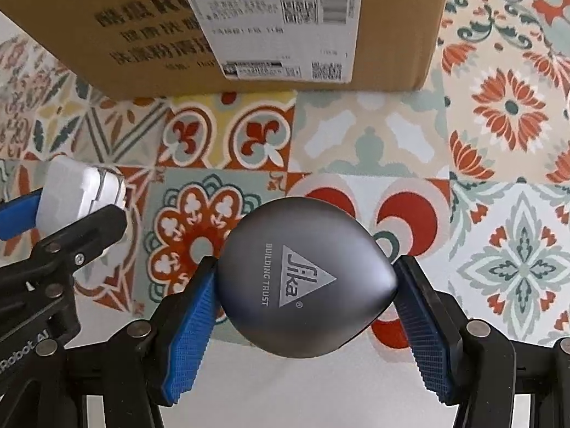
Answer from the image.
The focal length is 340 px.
is the grey drop-shaped gadget near column 305, row 282 over 0.9 inches wide
Answer: yes
Find the depth of the adapter near column 81, row 191. A rough figure will do. Say it as you would aloud.
Answer: five inches
How far is the grey drop-shaped gadget near column 305, row 282 from where the picture was taken? A rough figure will do. Say it as you would aloud.
Answer: four inches
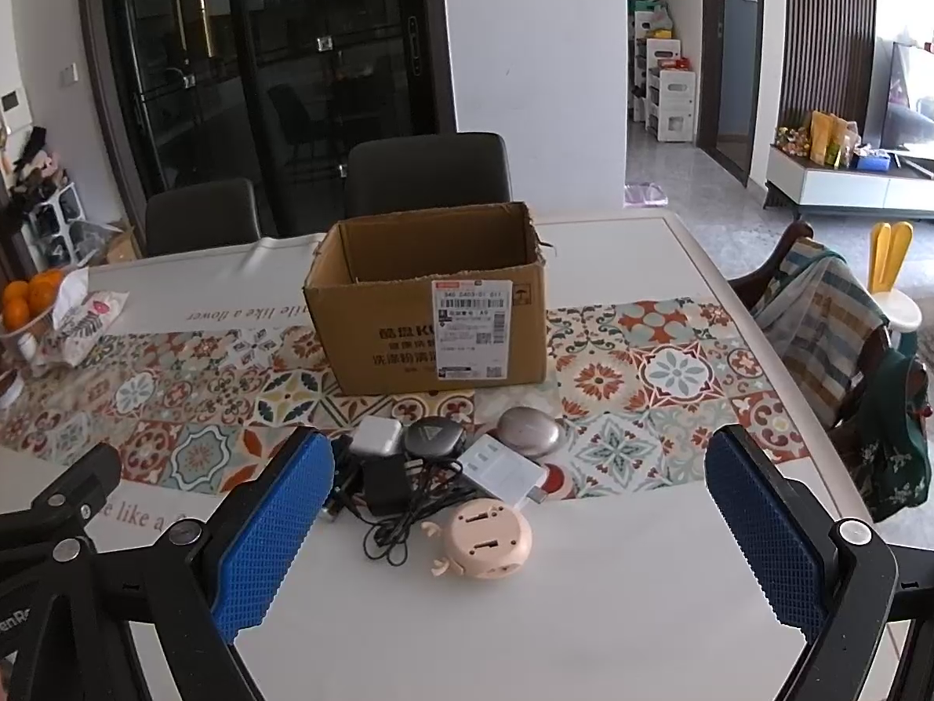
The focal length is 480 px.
is the grey oval case near column 529, row 432 over 1.1 inches wide
Answer: yes
Find the depth of the white flat box near column 504, row 472. A rough figure will do. Say it as you would aloud.
Answer: sixteen inches
How far is the white charger near column 376, row 436 from where the picture was taken? A rough figure will do. Say it as you would aloud.
Answer: seventeen inches
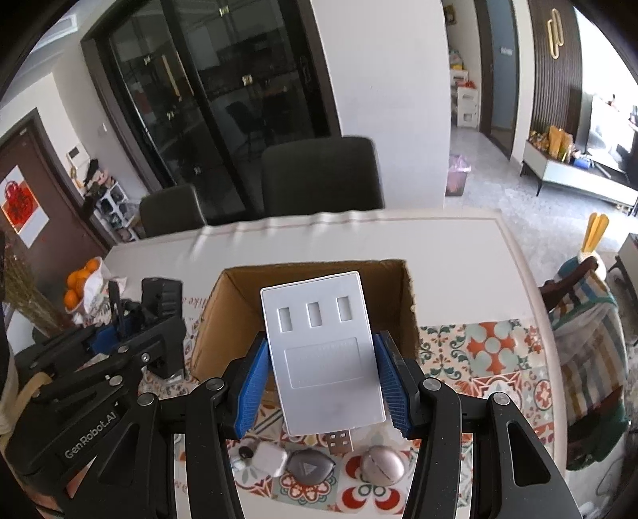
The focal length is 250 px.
is the white three-port USB hub near column 323, row 351 over 4.5 inches wide
Answer: no
Find the depth of the white three-port USB hub near column 323, row 351. A rough figure will do. Say it as you would aloud.
Answer: four inches
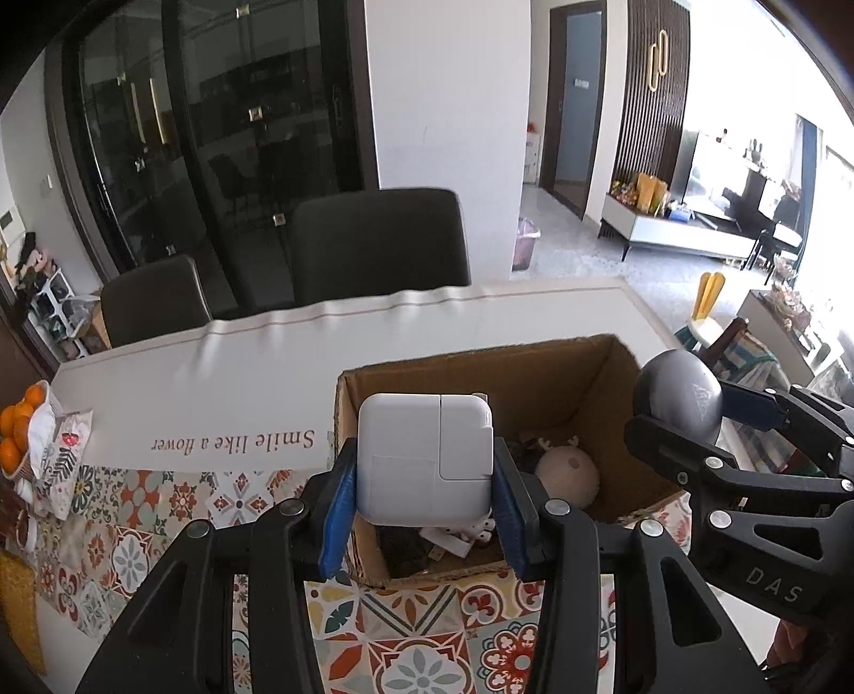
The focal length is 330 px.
Find the depth of the white table near column 213, row 385. A rough figure will do. Say it as you would aloud.
Answer: seventeen inches
